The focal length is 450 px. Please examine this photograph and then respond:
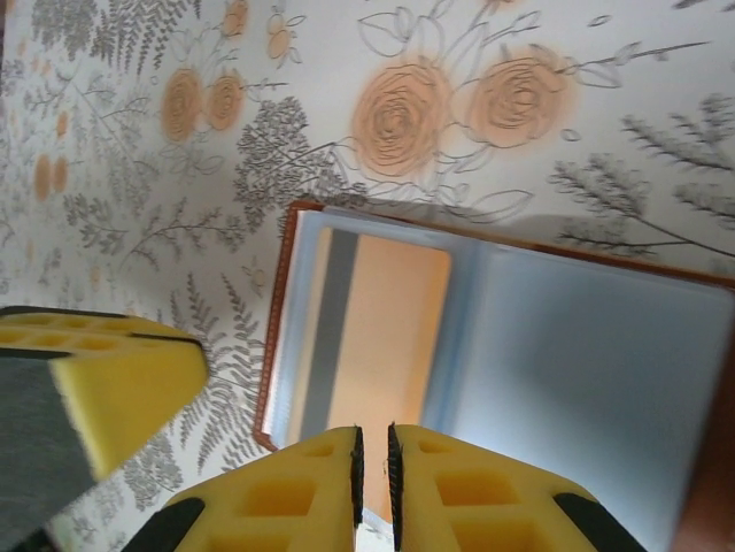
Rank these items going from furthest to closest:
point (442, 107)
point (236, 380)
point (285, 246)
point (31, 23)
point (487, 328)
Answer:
point (31, 23) > point (236, 380) > point (285, 246) > point (442, 107) > point (487, 328)

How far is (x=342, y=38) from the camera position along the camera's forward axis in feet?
0.563

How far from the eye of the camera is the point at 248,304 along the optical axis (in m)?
0.204

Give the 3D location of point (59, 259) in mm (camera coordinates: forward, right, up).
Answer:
(347, -244, 13)

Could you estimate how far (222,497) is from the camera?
2.55 inches

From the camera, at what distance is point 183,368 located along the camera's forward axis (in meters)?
0.136

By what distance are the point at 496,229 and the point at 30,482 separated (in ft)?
0.467

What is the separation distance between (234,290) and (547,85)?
154 millimetres

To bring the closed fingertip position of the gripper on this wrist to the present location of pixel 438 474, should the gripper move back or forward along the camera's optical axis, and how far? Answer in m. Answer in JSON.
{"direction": "back", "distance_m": 0.023}

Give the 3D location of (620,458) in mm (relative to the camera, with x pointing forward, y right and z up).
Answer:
(102, 57, -42)

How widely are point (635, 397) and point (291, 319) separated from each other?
11.5 cm

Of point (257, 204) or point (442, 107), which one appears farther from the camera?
point (257, 204)

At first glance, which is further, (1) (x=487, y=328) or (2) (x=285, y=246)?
(2) (x=285, y=246)

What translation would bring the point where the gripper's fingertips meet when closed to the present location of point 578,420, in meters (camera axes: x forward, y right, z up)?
(0.014, 0.049, 0.001)

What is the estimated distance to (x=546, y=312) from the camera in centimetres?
11.2

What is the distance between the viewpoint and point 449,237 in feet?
0.430

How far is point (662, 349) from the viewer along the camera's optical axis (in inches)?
3.83

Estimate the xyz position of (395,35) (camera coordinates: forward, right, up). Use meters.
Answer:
(0.157, 0.009, 0.084)

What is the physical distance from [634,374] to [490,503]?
0.052 metres

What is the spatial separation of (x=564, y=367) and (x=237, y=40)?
20.2 cm

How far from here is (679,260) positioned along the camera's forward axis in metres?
0.106

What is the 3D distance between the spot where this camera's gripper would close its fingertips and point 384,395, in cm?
4.9

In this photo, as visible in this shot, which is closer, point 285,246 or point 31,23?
point 285,246

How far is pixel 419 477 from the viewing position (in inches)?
2.70

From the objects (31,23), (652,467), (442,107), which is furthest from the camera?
(31,23)

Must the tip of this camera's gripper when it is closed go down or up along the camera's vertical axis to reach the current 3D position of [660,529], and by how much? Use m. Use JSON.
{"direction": "down", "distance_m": 0.020}

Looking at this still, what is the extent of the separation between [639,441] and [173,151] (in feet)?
0.807
